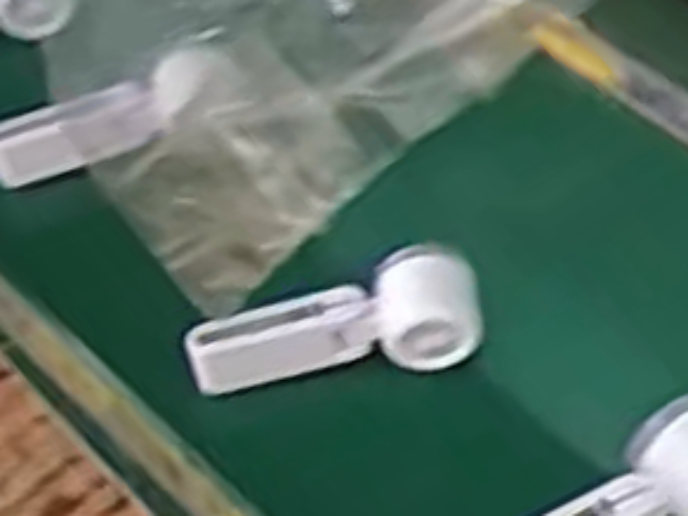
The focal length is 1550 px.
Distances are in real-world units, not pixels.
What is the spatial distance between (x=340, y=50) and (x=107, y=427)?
0.610 m

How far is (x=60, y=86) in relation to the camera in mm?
1065

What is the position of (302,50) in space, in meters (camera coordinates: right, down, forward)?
(-0.009, -0.044, 0.332)

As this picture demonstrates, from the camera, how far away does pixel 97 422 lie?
90.2 cm

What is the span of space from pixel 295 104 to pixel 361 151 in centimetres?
1.9

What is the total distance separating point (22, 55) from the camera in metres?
1.121

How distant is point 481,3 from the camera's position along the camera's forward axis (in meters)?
0.296

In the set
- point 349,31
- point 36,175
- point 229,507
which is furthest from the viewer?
point 36,175

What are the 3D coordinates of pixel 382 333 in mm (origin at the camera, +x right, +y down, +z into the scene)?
(23, 44, 900)

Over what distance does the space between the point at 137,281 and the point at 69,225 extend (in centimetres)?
6.2

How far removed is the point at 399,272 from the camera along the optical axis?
0.907 metres

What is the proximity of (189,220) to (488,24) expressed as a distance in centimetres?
11.0

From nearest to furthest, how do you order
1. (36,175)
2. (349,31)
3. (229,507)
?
(349,31) → (229,507) → (36,175)

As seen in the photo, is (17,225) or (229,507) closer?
(229,507)

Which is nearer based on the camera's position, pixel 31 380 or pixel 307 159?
pixel 307 159

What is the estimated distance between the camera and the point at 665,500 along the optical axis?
31.69 inches

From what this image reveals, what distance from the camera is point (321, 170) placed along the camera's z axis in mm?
327

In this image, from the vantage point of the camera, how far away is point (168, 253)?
0.389 meters

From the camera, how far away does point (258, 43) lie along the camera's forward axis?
1.111 ft

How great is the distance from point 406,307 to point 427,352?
30 mm

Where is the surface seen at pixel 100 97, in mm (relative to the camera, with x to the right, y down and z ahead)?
(-153, -101, 993)

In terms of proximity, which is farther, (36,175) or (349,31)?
(36,175)
